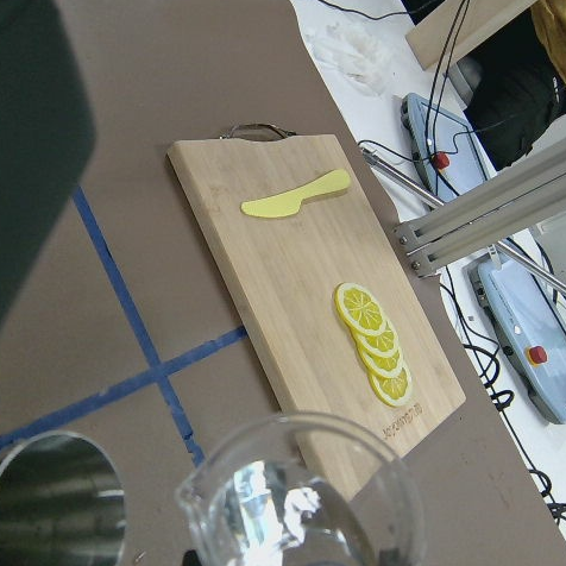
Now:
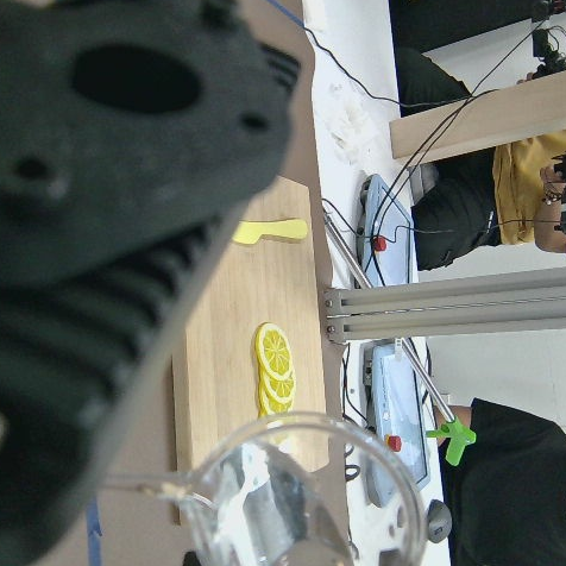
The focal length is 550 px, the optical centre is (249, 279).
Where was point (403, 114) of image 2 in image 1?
[416, 21]
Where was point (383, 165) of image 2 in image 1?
[415, 81]
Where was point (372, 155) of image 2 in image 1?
[400, 76]
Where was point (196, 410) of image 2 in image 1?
[300, 395]
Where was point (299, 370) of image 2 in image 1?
[395, 318]
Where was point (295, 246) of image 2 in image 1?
[343, 198]
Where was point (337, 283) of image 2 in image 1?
[408, 217]
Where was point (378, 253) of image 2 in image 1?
[444, 170]
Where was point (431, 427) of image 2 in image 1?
out of view
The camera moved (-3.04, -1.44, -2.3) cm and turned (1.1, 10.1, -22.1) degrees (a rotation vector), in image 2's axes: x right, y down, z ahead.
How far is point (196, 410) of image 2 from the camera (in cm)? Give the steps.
Same point in image 1: (300, 395)
Lens distortion: small
Corrected for the turn = (300, 395) rotated by (-1.1, -10.1, 22.1) degrees = (155, 399)
Shift in x = 155 − 196 = -41 px
Pixels from centre = 155 − 249 = -94 px
Depth = (focal length × move right − pixels from centre × move ahead) ÷ shift = (550 × (-3.04) − (-94) × (-2.3)) ÷ (-41) = (-1672 − 216.2) ÷ (-41) = -1888.2 ÷ (-41) = 46.1 cm
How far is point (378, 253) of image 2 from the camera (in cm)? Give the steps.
Same point in image 1: (444, 170)
Lens distortion: small
Corrected for the turn = (444, 170) rotated by (-1.1, -10.1, 22.1) degrees = (365, 245)
Shift in x = 365 − 378 = -13 px
Pixels from centre = 365 − 249 = 116 px
Depth = (focal length × move right − pixels from centre × move ahead) ÷ shift = (550 × (-3.04) − 116 × (-2.3)) ÷ (-13) = (-1672 − (-266.8)) ÷ (-13) = -1405.2 ÷ (-13) = 108.1 cm
